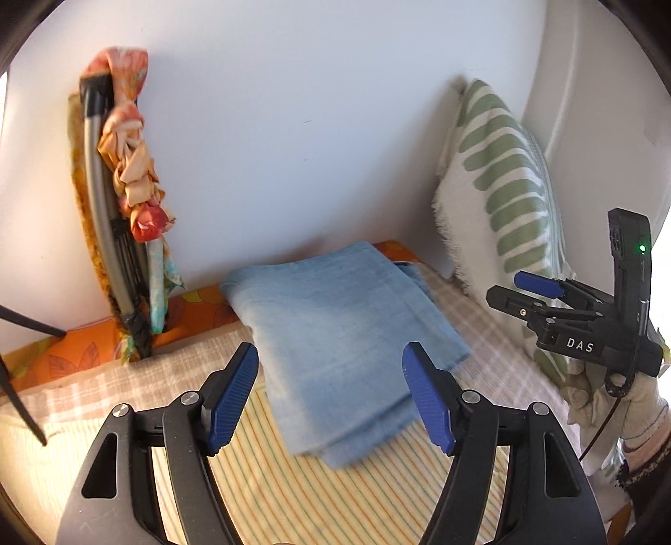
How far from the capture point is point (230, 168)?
11.00 inches

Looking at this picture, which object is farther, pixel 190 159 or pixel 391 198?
pixel 391 198

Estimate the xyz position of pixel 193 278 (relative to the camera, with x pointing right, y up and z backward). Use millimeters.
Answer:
(-203, -6, -340)

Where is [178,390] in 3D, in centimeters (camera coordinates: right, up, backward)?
(-17.4, -13.2, -23.2)

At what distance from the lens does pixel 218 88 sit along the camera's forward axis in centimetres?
20.4

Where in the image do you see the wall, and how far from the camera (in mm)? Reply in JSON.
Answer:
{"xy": [294, 126], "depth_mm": 292}

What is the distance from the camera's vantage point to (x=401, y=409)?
237 millimetres

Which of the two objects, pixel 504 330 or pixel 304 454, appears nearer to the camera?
pixel 304 454

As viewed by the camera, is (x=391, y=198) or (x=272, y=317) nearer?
(x=272, y=317)

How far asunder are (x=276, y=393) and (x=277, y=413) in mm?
22

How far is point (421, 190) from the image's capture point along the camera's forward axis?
0.537 metres

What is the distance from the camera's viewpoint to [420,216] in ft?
1.962

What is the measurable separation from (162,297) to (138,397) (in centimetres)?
12.4

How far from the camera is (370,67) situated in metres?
0.283

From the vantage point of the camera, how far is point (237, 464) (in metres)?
0.190

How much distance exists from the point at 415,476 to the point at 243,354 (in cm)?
24.6

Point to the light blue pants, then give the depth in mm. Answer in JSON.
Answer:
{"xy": [336, 319], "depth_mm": 315}

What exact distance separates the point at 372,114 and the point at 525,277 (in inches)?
12.46

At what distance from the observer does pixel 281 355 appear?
24.8cm
